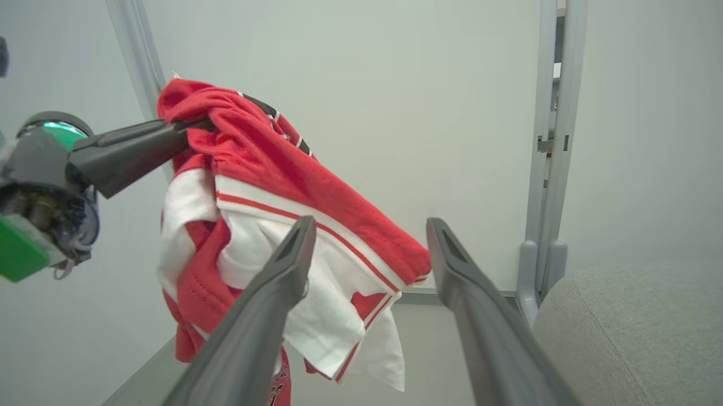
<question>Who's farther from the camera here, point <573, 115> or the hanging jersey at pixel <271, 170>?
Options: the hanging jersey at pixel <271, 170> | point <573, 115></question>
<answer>point <573, 115></answer>
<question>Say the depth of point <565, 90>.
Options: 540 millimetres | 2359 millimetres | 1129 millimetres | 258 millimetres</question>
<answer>540 millimetres</answer>
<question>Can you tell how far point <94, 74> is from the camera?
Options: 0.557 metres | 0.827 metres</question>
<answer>0.557 metres</answer>
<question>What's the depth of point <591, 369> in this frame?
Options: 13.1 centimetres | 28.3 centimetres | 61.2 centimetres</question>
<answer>28.3 centimetres</answer>
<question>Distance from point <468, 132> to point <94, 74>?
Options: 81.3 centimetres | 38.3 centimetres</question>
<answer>81.3 centimetres</answer>
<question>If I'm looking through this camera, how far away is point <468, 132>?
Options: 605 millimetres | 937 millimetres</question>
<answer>605 millimetres</answer>
